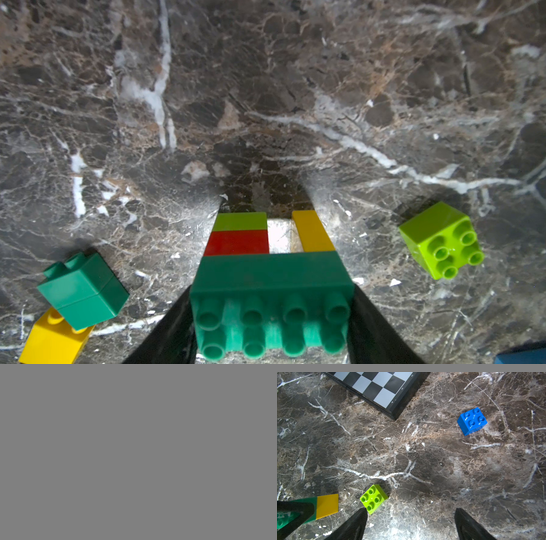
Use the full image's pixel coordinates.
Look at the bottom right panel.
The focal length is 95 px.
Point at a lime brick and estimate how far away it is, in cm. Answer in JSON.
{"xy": [373, 499], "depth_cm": 15.3}
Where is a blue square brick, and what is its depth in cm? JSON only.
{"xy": [472, 421], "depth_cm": 15.8}
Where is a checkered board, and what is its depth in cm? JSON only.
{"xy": [371, 384], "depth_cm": 19.3}
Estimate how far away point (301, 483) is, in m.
0.203
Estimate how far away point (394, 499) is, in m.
0.169
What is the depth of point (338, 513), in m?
0.178
